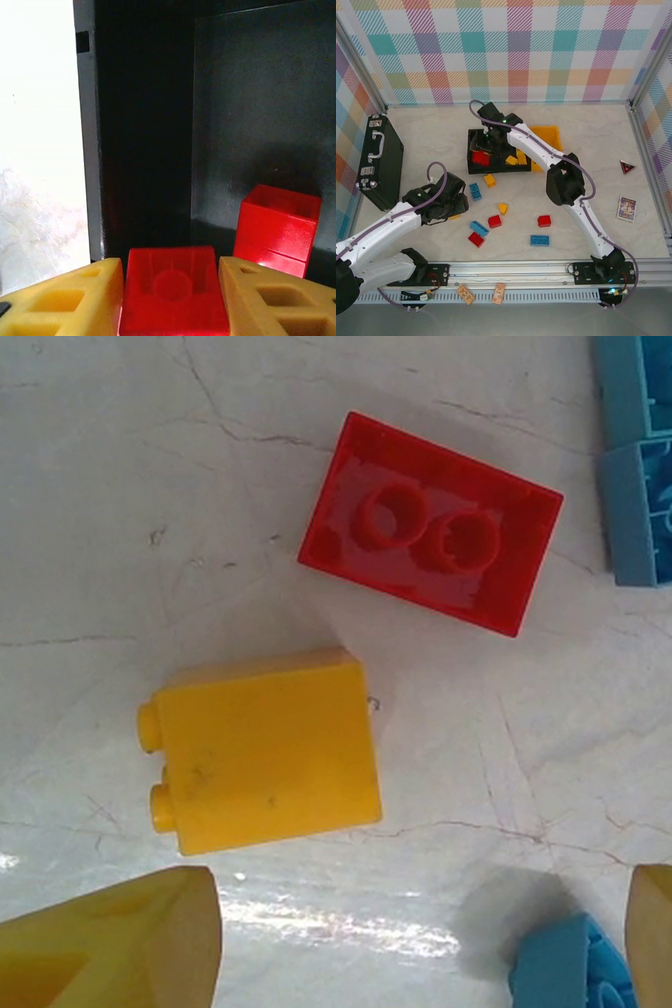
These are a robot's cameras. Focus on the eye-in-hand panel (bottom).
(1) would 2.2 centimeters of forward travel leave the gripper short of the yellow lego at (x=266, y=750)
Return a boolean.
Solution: True
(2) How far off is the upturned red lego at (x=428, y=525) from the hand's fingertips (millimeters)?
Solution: 86
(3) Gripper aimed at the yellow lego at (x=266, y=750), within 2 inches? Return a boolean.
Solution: True
